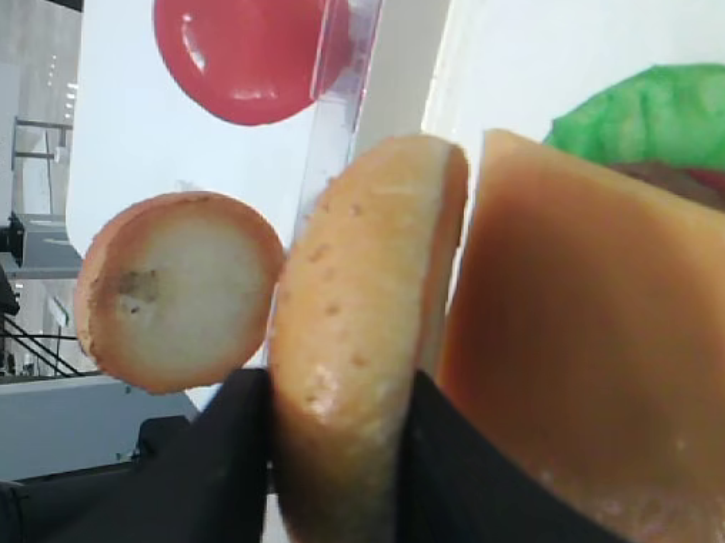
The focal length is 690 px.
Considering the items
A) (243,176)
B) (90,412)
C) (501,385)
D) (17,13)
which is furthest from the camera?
(17,13)

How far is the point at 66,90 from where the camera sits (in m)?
3.287

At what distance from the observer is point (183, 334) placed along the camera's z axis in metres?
0.301

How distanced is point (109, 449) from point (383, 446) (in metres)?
0.890

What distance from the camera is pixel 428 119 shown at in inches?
10.27

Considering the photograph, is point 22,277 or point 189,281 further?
point 22,277

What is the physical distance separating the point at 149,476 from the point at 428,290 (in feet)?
0.169

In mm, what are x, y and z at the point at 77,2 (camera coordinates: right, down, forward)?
(-803, -761, 1944)

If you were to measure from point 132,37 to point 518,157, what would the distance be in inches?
17.24

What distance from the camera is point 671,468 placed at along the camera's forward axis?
0.134 meters

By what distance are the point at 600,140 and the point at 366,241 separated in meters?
0.094

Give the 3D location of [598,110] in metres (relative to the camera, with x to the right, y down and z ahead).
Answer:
(0.059, -0.040, 0.178)

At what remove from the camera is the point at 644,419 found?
0.137 metres

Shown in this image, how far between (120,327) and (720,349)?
22.7 centimetres

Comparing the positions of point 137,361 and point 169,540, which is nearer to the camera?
point 169,540

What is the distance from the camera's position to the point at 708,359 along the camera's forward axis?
0.416ft

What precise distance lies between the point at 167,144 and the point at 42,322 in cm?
343.4

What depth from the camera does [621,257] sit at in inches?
5.50

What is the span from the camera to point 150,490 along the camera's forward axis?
0.078m

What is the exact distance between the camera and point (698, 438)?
0.129 meters

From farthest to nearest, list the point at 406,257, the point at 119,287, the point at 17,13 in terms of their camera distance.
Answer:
the point at 17,13 > the point at 119,287 > the point at 406,257

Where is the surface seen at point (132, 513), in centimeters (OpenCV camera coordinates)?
(-2.4, 2.6, 7.3)

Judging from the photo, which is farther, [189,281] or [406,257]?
[189,281]
